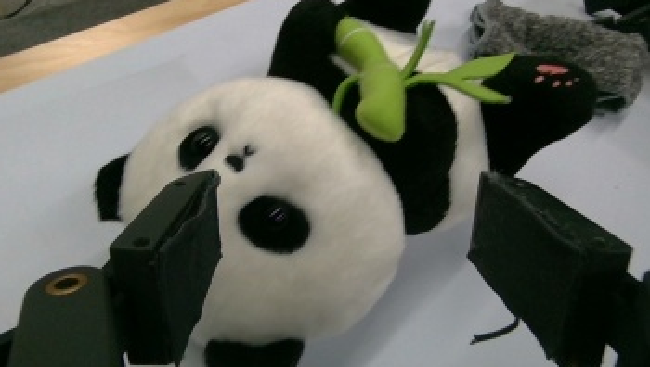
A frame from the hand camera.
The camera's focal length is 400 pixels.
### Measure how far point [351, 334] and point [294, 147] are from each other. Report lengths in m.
0.127

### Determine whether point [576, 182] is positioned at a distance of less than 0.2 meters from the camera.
Nope

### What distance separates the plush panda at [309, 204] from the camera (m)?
0.160

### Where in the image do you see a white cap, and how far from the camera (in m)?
White cap not visible

